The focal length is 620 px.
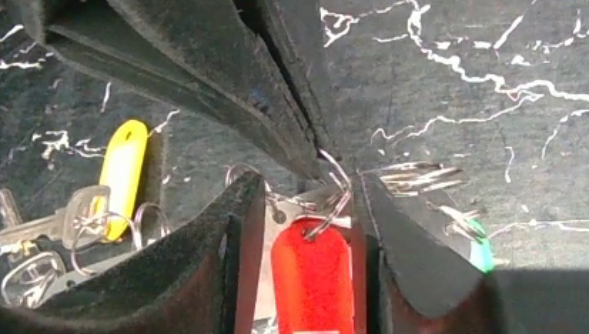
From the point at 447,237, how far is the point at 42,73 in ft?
0.602

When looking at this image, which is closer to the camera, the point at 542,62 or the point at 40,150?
the point at 542,62

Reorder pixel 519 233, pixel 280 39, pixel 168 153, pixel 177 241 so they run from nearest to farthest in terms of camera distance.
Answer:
pixel 177 241
pixel 280 39
pixel 519 233
pixel 168 153

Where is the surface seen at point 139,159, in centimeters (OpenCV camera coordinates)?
(-6.0, -0.4, 24.7)

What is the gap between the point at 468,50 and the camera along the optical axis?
23.2 cm

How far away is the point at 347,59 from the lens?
0.795ft

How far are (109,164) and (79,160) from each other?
16 mm

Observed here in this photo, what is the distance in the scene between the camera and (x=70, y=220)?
0.251 m

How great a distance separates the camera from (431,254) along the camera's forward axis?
91 mm

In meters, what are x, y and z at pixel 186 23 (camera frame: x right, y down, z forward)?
(-0.018, -0.024, 0.105)

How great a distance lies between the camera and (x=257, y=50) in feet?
0.413

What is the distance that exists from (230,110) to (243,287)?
0.048m

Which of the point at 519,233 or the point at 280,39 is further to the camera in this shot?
the point at 519,233

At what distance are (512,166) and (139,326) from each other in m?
0.187

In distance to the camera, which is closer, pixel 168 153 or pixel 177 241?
pixel 177 241

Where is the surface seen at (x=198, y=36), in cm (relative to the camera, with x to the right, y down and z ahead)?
(-1.7, -2.3, 11.0)

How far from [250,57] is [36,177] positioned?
6.61 inches

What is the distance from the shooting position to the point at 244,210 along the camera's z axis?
0.120 meters

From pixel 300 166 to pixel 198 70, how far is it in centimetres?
5.4

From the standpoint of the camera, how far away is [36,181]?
26.0cm

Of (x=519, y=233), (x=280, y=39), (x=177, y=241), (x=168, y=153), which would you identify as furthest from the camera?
(x=168, y=153)

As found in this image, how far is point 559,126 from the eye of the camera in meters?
0.219

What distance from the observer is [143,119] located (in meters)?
0.256
